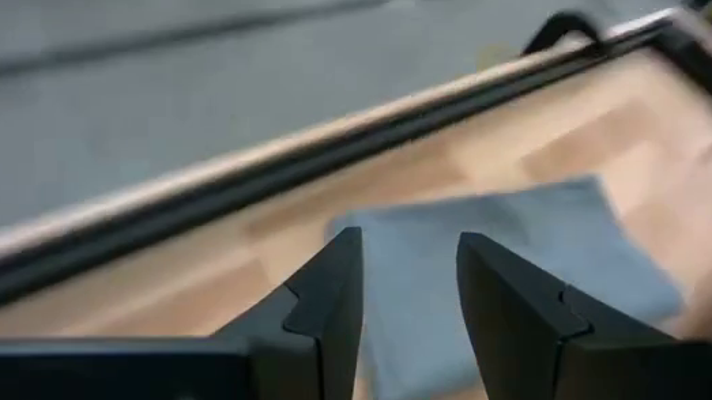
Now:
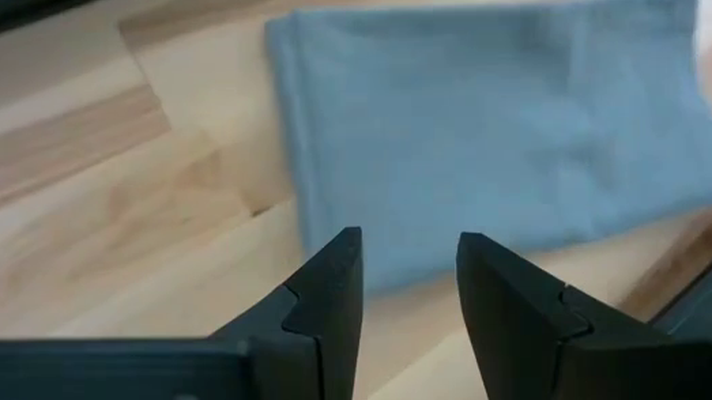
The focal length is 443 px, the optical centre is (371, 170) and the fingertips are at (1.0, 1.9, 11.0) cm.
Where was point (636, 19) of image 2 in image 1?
[563, 197]
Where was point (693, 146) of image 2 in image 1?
[633, 275]
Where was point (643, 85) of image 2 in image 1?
[582, 237]
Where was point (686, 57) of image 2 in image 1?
[607, 218]
